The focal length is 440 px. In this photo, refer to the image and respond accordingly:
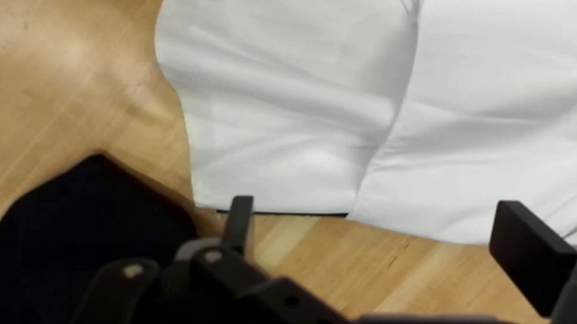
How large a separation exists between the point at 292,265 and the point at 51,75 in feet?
0.71

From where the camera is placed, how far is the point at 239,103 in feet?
0.96

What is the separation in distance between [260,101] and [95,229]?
0.448 feet

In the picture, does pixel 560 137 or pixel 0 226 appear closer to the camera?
pixel 0 226

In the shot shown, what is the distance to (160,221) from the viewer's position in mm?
292

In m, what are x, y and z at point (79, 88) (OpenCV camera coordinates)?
(-0.128, -0.045, 0.272)

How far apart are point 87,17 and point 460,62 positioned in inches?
9.07

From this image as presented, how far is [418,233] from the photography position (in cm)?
33.1

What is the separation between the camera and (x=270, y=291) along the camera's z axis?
9.2cm

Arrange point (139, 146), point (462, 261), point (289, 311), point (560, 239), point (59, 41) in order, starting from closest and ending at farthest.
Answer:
point (289, 311)
point (560, 239)
point (59, 41)
point (139, 146)
point (462, 261)

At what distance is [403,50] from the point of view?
0.997ft

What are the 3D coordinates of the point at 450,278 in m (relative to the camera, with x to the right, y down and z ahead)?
(0.146, 0.105, 0.389)

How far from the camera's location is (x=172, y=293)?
108 millimetres

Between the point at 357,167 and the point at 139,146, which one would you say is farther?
the point at 357,167

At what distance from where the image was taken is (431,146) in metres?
0.30

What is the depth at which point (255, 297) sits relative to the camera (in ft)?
0.29

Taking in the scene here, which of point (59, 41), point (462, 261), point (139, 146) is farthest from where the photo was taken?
point (462, 261)

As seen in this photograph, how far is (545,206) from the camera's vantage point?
12.94 inches

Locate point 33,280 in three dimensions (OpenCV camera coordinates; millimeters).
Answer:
(-167, 78, 288)

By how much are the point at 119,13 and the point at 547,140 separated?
0.31 meters

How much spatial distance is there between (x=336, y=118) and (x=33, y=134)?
0.19 m

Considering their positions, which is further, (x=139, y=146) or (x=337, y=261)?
(x=337, y=261)

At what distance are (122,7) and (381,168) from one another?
0.20 meters
